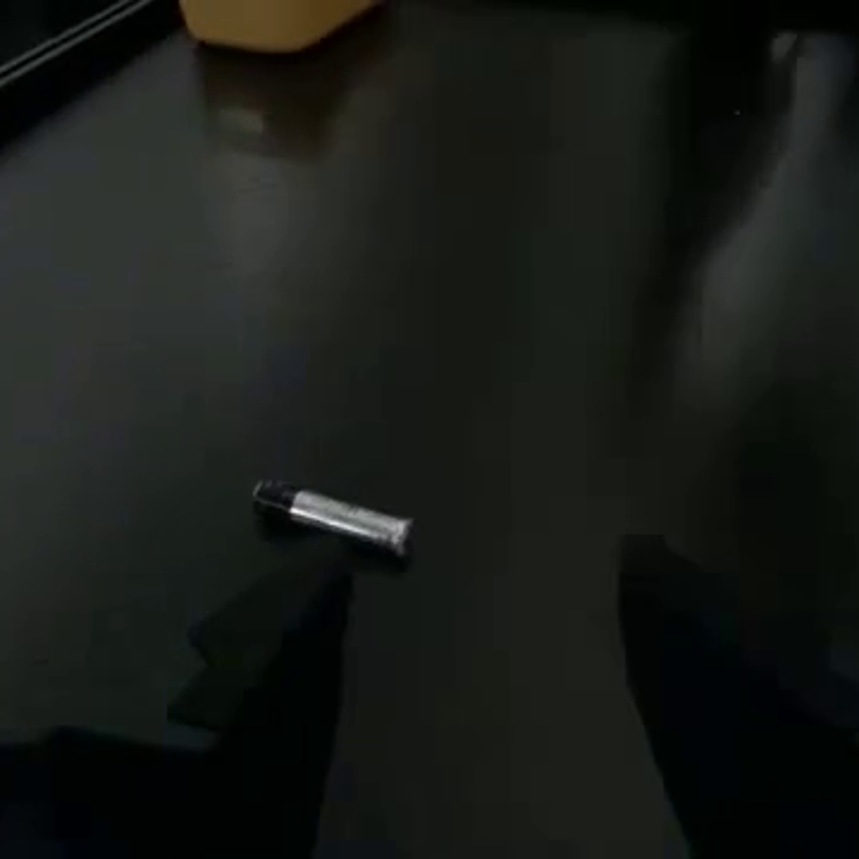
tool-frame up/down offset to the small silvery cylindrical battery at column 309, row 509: down by 3.5 centimeters
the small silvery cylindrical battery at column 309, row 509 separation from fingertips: 10.8 centimeters
